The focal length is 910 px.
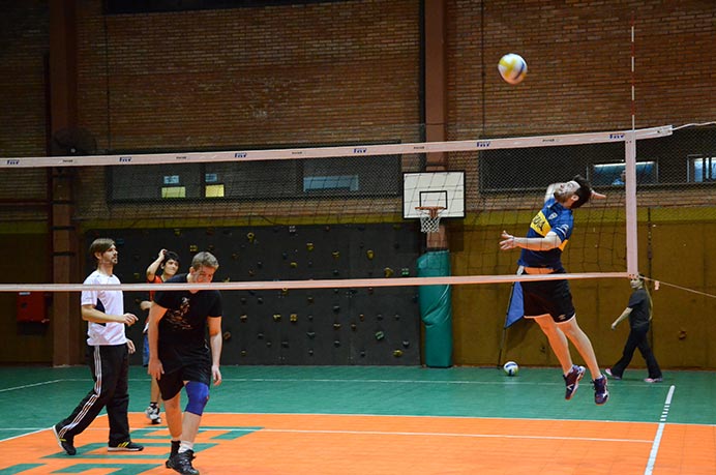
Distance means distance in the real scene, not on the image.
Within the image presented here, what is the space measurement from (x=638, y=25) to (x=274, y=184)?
8663 millimetres

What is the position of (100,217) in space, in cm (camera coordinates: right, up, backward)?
(-610, 47, -2172)

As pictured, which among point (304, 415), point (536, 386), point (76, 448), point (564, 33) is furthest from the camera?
point (564, 33)

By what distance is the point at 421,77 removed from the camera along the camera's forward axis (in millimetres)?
20578

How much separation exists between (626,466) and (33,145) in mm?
17670

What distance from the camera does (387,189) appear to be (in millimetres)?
20328

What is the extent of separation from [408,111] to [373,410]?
9.04m

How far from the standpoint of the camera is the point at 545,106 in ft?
65.4

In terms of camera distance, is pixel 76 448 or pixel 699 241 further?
pixel 699 241

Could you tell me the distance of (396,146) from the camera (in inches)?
401

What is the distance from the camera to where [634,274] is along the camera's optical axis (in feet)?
29.9

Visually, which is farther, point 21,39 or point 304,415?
point 21,39

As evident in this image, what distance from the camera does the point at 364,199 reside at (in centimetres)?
2048

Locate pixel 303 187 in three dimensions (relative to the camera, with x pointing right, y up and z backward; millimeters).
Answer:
(-1232, 1126, -20750)

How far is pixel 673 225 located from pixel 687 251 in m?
0.62

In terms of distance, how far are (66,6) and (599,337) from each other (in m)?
14.5

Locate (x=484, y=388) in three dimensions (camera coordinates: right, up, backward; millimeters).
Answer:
(2243, -2673, -16188)

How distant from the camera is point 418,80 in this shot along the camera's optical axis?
20.7 meters

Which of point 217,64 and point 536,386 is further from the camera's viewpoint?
point 217,64

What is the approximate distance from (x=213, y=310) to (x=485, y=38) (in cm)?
1365

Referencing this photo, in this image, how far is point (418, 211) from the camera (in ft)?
64.7

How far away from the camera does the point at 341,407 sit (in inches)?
547

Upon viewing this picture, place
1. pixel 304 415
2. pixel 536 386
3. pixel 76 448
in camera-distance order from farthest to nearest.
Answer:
1. pixel 536 386
2. pixel 304 415
3. pixel 76 448
